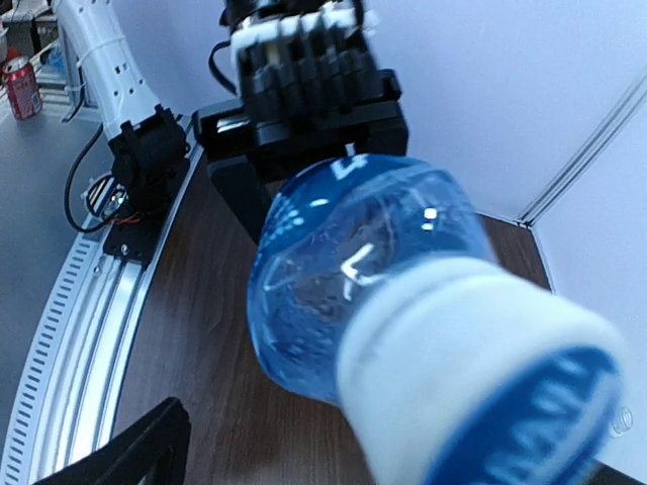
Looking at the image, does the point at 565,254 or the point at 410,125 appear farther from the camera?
the point at 565,254

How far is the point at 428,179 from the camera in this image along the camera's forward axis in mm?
65

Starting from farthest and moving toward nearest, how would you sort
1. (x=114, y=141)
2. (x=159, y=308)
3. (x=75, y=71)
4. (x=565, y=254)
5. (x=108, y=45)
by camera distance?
(x=565, y=254)
(x=75, y=71)
(x=159, y=308)
(x=114, y=141)
(x=108, y=45)

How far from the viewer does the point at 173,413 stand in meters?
0.084

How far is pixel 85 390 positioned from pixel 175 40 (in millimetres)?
517

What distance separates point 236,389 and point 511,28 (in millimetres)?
625

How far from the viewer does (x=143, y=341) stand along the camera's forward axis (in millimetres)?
342

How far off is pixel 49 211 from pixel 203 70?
0.335 metres

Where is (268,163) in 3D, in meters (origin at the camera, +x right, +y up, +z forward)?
(-0.027, 0.034, 0.149)

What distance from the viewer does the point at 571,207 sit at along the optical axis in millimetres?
612

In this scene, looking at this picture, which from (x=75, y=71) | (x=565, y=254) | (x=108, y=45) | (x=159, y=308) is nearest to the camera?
(x=108, y=45)

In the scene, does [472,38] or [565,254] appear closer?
[472,38]

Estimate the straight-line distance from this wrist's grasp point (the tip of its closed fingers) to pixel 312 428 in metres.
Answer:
0.296

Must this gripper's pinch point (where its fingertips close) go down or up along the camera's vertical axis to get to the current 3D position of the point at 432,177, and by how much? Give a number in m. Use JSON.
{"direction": "up", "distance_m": 0.067}

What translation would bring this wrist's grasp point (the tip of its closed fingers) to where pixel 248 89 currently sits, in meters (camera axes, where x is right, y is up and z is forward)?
(-0.031, 0.110, 0.024)

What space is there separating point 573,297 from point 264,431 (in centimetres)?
61.8

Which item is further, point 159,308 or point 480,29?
point 480,29

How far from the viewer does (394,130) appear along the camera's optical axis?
0.473 ft

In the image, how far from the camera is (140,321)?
353 mm

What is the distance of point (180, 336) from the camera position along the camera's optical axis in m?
0.360

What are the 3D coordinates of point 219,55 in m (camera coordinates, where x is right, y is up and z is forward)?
(-0.174, 0.298, 0.477)

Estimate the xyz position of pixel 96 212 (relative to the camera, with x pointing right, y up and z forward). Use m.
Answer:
(-0.332, 0.040, 0.413)

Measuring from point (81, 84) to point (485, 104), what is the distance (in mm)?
730

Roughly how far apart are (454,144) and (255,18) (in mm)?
523

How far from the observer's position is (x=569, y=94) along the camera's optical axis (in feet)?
1.566

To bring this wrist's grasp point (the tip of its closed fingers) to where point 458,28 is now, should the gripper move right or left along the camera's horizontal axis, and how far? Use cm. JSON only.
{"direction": "right", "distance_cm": 19.3}

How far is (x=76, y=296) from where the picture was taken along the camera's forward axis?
1.111 feet
